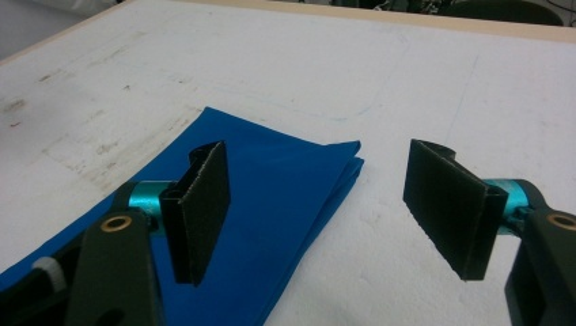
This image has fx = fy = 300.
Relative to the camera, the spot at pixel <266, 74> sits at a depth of 346 millimeters.
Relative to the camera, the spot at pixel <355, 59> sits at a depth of 339 millimeters.
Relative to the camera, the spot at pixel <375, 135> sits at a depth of 253 millimeters.
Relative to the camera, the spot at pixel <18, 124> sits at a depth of 360 millimeters.
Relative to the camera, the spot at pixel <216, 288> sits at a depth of 181 millimeters.
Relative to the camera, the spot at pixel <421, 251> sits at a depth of 181 millimeters.
